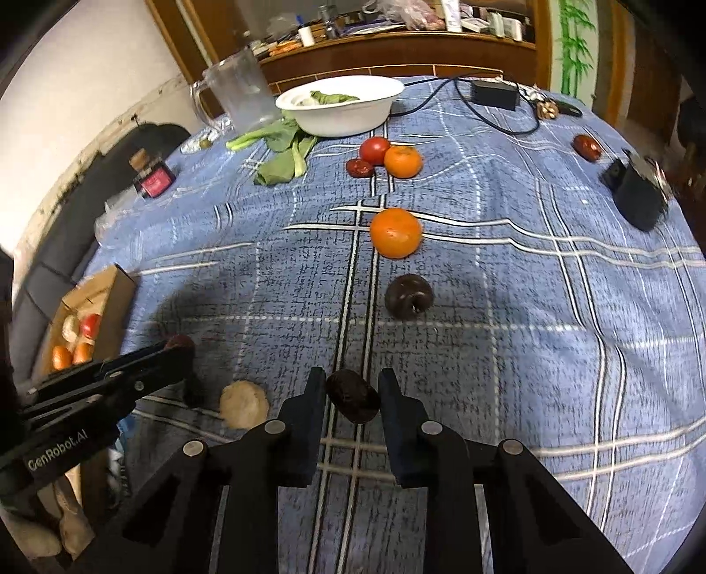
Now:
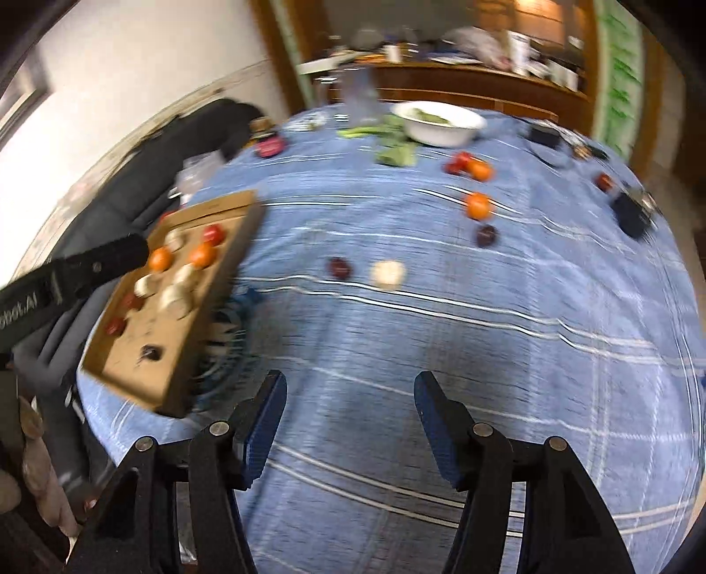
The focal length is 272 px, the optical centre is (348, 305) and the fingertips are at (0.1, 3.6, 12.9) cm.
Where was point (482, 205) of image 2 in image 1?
[400, 232]
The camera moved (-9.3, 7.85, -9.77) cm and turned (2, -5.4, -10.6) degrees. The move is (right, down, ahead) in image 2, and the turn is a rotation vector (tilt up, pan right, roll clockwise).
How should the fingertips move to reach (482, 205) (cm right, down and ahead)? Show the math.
Match in image 1: (400, 232)
Lens distortion: too large to triangulate
Estimated depth ≈ 25.6 cm
Right of the camera ≈ 14.6 cm
Down from the camera ≈ -10.9 cm
Offset = (right, down, depth) - fingertips = (14.6, -10.9, 25.6) - (0.1, 3.6, 12.9) = (14.5, -14.5, 12.7) cm
Between the fingers? no
